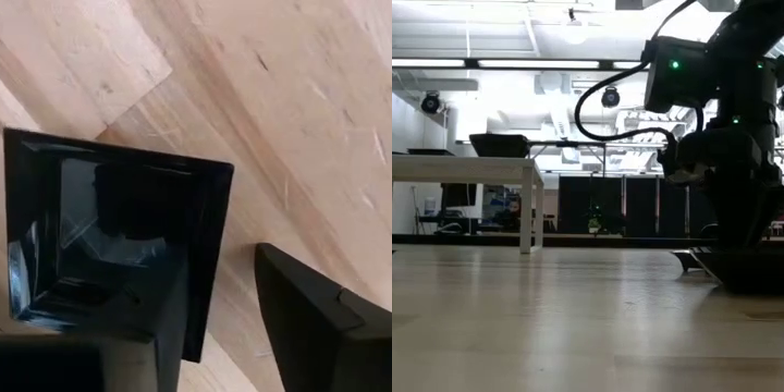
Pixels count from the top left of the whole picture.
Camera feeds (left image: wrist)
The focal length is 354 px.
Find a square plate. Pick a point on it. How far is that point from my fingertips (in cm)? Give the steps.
Where the fingertips would meet: at (227, 255), depth ≈ 10.9 cm
Square plate: at (110, 245), depth ≈ 10.9 cm
Forward = object depth − fingertip depth = 10.9 − 10.9 = 0.0 cm
Right of the fingertips ≈ -3.6 cm
Down from the fingertips ≈ -0.3 cm
Total distance = √(forward² + right² + down²) = √(0.0² + (-3.6)² + (-0.3)²) = 3.6 cm
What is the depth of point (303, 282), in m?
0.077
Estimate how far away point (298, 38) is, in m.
0.089
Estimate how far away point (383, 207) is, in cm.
9.8
